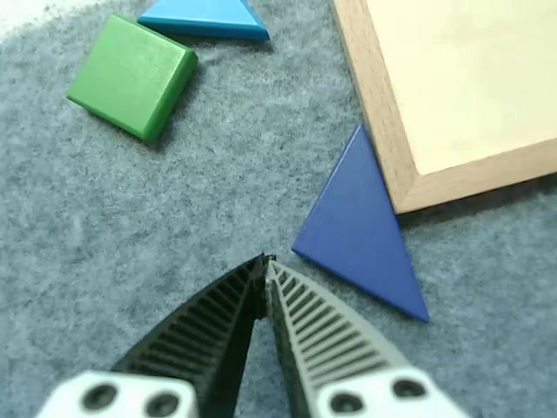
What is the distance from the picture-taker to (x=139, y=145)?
14.5cm

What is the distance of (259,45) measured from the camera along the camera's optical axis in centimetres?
14.1

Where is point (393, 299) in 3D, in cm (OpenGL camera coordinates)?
(3.6, -2.7, -12.1)

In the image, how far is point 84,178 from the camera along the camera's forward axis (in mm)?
148

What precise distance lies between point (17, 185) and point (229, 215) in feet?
0.28

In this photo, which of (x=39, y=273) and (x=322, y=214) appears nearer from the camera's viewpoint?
(x=322, y=214)

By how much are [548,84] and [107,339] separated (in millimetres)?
171

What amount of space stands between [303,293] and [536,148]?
0.08m

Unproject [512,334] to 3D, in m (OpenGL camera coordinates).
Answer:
(0.073, -0.039, -0.122)

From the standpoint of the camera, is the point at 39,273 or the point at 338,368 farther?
the point at 39,273

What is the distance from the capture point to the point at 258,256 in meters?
0.13

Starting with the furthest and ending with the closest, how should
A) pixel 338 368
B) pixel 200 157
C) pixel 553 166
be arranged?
pixel 200 157, pixel 553 166, pixel 338 368

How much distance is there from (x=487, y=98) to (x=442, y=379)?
0.09m

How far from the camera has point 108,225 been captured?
145mm

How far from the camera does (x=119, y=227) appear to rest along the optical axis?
14.4 centimetres

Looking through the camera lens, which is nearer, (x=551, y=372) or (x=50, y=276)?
(x=551, y=372)

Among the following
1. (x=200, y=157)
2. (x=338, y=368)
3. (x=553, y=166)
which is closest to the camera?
(x=338, y=368)

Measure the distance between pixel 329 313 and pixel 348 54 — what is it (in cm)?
8.4

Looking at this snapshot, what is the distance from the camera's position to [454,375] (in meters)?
0.12

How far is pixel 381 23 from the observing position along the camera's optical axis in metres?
0.13

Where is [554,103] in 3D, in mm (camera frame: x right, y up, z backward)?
(87, 33, -123)

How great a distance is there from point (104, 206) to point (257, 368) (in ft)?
0.26

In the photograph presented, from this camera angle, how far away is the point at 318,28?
13.8 centimetres
